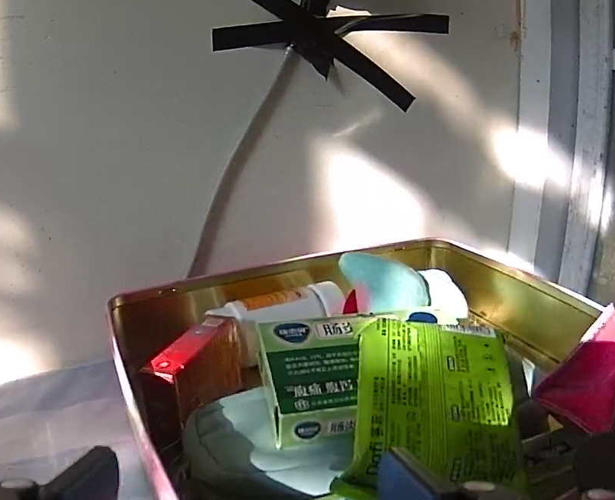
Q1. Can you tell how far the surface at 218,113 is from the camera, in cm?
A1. About 45.0 cm

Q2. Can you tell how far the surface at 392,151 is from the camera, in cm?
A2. About 53.4 cm

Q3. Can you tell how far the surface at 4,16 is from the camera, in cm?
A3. About 35.1 cm

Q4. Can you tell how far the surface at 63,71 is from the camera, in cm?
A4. About 38.5 cm

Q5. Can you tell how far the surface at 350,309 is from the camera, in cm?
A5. About 42.4 cm

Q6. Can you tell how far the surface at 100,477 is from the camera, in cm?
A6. About 11.5 cm

